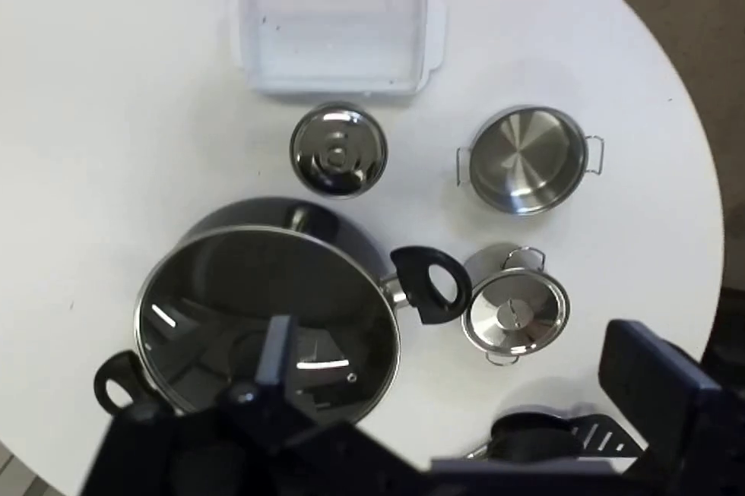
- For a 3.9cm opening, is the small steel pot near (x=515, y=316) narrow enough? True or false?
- False.
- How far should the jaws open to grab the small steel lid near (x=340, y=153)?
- 9.1cm.
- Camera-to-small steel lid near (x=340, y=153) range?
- 52.9cm.
